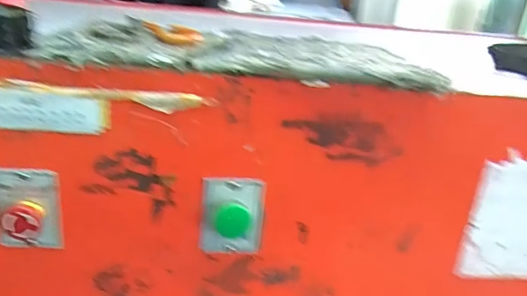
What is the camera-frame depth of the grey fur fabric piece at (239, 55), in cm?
54.0
